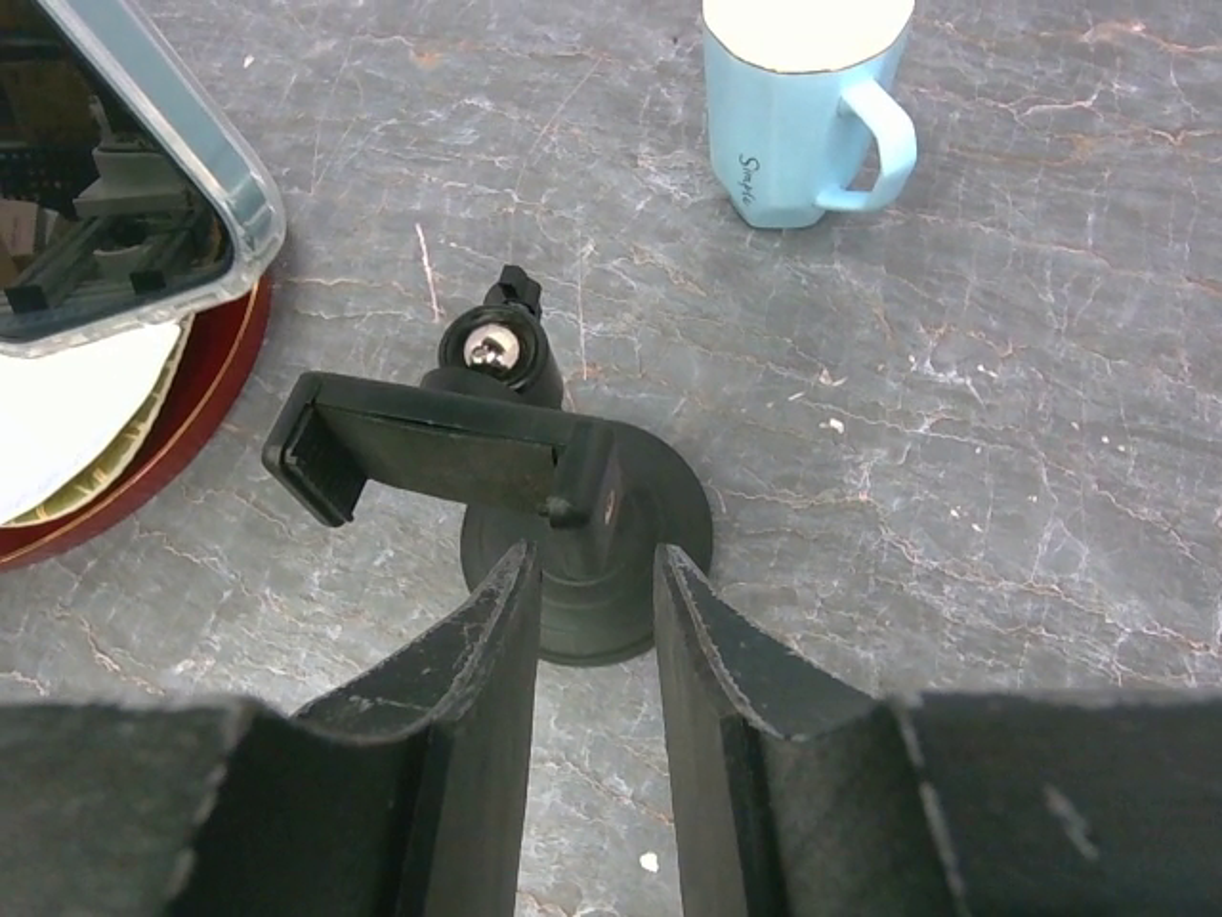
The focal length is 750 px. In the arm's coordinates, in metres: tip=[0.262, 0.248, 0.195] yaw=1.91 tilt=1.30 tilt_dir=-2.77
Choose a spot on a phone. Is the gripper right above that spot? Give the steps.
Phone: pixel (115, 172)
Spot straight below the gripper: (652, 690)
Gap right in the picture: about -0.052 m
Gap up in the picture: about 0.029 m
Picture right, in the arm's axes = (cos(yaw), sin(yaw)) = (cos(1.91), sin(1.91)) = (-0.333, 0.943)
Picture up, in the arm's axes = (-sin(yaw), cos(yaw)) = (-0.943, -0.333)
Move = gap right * picture right + gap up * picture up = -0.052 * (-0.333, 0.943) + 0.029 * (-0.943, -0.333) = (-0.010, -0.059) m
Target = tip + move = (0.262, 0.248) + (-0.010, -0.059) = (0.252, 0.189) m
Distance to move = sqrt((-0.010)^2 + (-0.059)^2) = 0.060 m
Lined up (within 0.02 m)? 0.060 >= 0.02, so no
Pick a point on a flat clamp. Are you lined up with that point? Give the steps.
Flat clamp: pixel (430, 449)
Spot straight below the gripper: (652, 690)
Gap right in the picture: about -0.036 m
Gap up in the picture: about 0.027 m
Picture right, in the arm's axes = (cos(yaw), sin(yaw)) = (cos(1.91), sin(1.91)) = (-0.333, 0.943)
Picture up, in the arm's axes = (-sin(yaw), cos(yaw)) = (-0.943, -0.333)
Move = gap right * picture right + gap up * picture up = -0.036 * (-0.333, 0.943) + 0.027 * (-0.943, -0.333) = (-0.013, -0.043) m
Target = tip + move = (0.262, 0.248) + (-0.013, -0.043) = (0.249, 0.205) m
Distance to move = sqrt((-0.013)^2 + (-0.043)^2) = 0.045 m
Lined up (within 0.02 m)? 0.045 >= 0.02, so no
